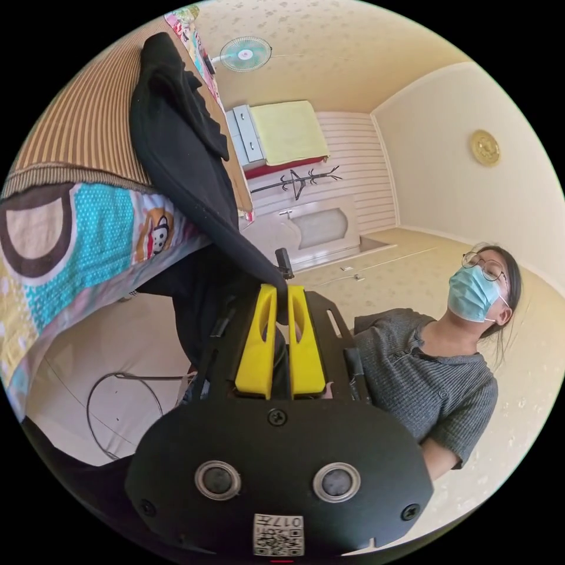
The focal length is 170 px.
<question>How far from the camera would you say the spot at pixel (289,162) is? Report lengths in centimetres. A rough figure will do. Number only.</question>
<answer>190</answer>
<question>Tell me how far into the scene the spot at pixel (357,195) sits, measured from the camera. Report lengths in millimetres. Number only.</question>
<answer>2516</answer>
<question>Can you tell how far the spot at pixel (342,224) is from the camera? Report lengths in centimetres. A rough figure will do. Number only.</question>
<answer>270</answer>
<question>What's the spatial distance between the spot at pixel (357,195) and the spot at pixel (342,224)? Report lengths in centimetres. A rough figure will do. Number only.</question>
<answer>62</answer>
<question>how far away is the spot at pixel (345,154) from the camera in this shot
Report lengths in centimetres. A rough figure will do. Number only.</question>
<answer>221</answer>
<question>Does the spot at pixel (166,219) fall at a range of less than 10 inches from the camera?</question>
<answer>Yes.</answer>
